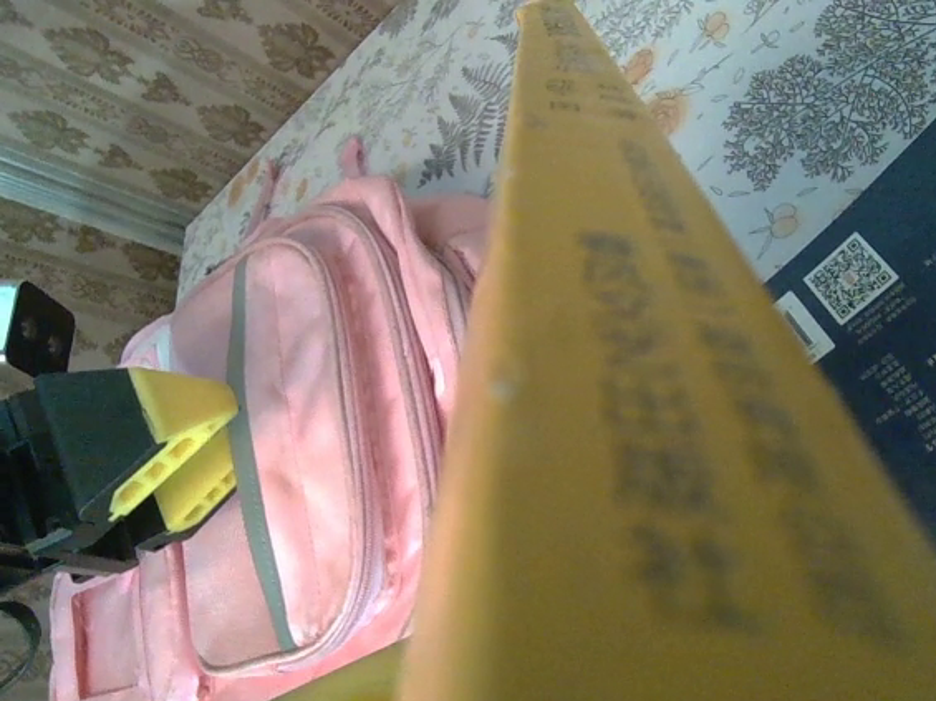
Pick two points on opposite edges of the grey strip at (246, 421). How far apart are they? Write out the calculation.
Physical span: about 16.9 cm
Edge pixels: (231, 304), (275, 633)
Apparent span = sqrt((275 - 231)^2 + (633 - 304)^2) = 332 px
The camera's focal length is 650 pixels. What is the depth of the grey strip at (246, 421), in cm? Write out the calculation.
Depth = focal length * physical span / apparent span = 650 * 16.9 / 332 = 33.1 cm
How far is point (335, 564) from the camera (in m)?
0.29
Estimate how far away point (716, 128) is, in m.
0.30
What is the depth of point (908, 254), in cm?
21.9
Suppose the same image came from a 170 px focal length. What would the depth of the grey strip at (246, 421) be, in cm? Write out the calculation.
Depth = focal length * physical span / apparent span = 170 * 16.9 / 332 = 8.7 cm
